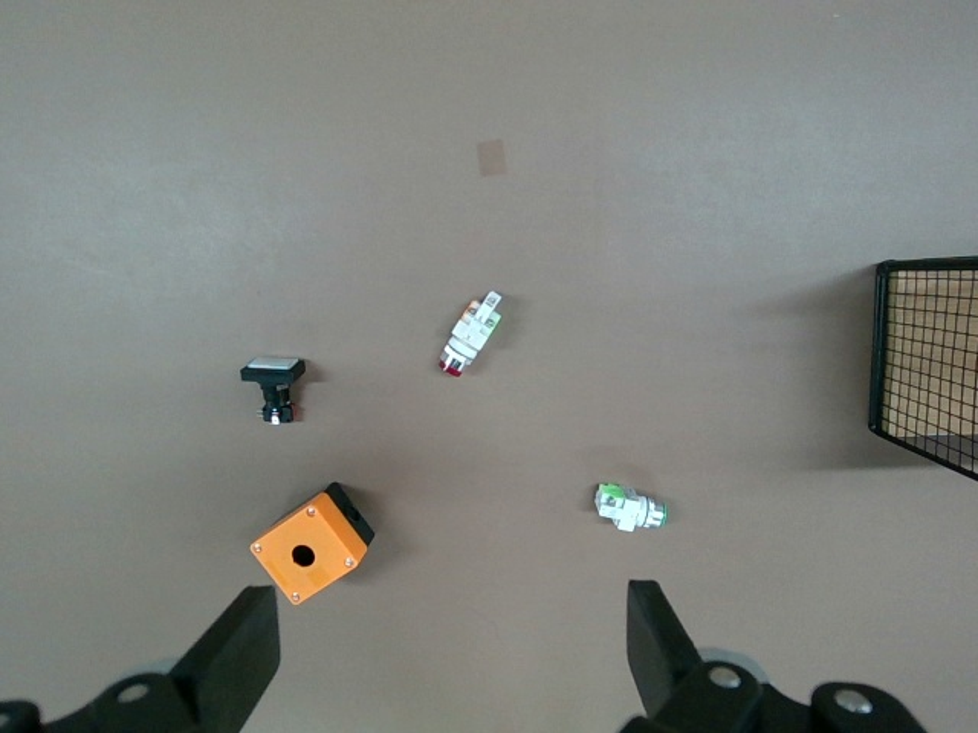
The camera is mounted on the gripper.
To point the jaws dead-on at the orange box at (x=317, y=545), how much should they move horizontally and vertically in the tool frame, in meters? left: 0.15, then down: 0.13
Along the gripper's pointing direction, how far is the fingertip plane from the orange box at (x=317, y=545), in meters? 0.36
